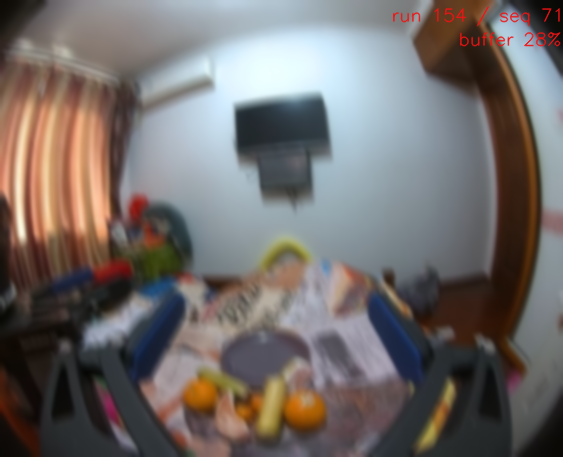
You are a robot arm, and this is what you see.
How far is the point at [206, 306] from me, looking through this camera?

0.66 meters

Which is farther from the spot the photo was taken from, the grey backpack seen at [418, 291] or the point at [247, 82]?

The point at [247, 82]

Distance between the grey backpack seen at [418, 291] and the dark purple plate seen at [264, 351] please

1.36 meters

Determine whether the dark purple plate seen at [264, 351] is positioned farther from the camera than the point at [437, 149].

No

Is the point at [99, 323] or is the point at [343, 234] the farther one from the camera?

The point at [343, 234]

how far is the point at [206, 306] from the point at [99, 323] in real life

0.63 meters

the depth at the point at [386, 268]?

1.67 meters

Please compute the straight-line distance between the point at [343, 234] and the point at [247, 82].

1.56 meters

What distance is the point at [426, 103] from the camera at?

1.32 meters

